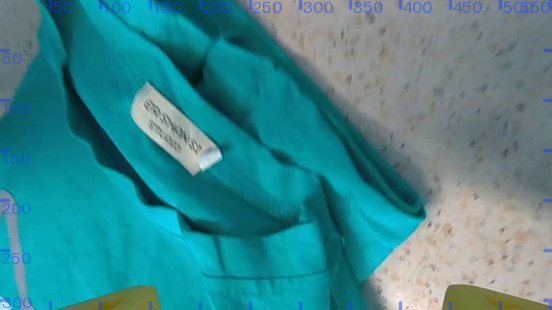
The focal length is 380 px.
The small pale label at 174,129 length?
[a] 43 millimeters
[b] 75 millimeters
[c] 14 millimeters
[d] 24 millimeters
a
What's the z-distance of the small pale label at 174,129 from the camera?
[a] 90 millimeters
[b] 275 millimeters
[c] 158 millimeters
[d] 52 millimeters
c
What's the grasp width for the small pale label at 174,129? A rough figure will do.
17 millimeters
